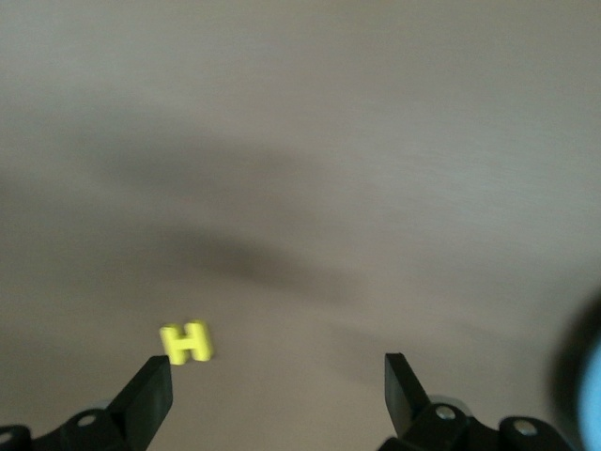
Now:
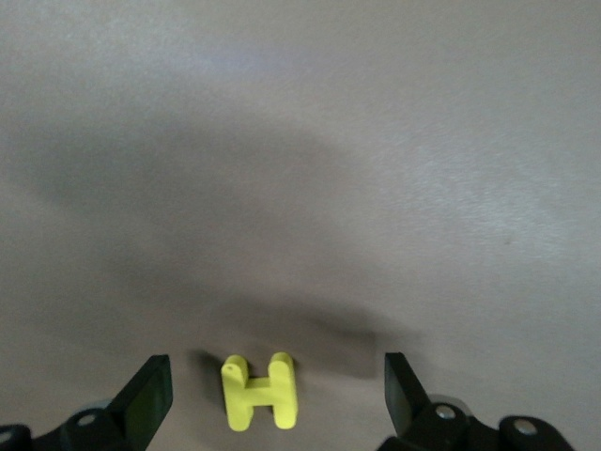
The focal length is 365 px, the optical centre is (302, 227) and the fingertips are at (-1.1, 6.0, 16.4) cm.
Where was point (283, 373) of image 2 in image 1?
[199, 330]
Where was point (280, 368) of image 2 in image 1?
[197, 327]
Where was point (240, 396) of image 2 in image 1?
[175, 344]
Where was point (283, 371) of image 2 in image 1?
[198, 329]
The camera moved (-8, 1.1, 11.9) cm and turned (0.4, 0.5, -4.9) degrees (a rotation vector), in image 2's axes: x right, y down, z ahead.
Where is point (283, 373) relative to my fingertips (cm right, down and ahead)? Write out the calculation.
In image 1: (199, 330)
Lens distortion: small
Without the rotation = (199, 330) rotated by (-0.4, -0.5, 4.9) degrees = (187, 324)
Disparity in x = 187 - 283 = -96 px
Pixels from centre = 187 - 302 = -115 px
Depth = (focal length × move right - pixels from centre × move ahead) / disparity = (365 × (-8) - (-115) × 11.9) / (-96) = (-2920 - (-1368.5)) / (-96) = -1551.5 / (-96) = 16.2 cm
Right of the camera = (x - centre x) × depth / focal length = (283 - 302) × 16.2 / 365 = -0.8 cm
Down from the camera = (y - centre y) × depth / focal length = (373 - 227) × 16.2 / 365 = 6.5 cm
Offset = (right, down, depth) - fingertips = (-0.8, 6.5, 16.2) - (-1.1, 6.0, 16.4) = (0.3, 0.5, -0.2) cm
Would the fingertips close on that exact spot? yes
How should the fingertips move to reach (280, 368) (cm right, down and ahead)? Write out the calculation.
In image 1: (197, 327)
Lens distortion: small
Without the rotation = (197, 327) rotated by (-0.4, -0.5, 4.9) degrees = (185, 320)
Disparity in x = 185 - 280 = -95 px
Pixels from centre = 185 - 302 = -117 px
Depth = (focal length × move right - pixels from centre × move ahead) / disparity = (365 × (-8) - (-117) × 11.9) / (-95) = (-2920 - (-1392.3)) / (-95) = -1527.7 / (-95) = 16.1 cm
Right of the camera = (x - centre x) × depth / focal length = (280 - 302) × 16.1 / 365 = -1.0 cm
Down from the camera = (y - centre y) × depth / focal length = (368 - 227) × 16.1 / 365 = 6.2 cm
Offset = (right, down, depth) - fingertips = (-1.0, 6.2, 16.1) - (-1.1, 6.0, 16.4) = (0.1, 0.2, -0.3) cm
Would the fingertips close on that exact spot? yes
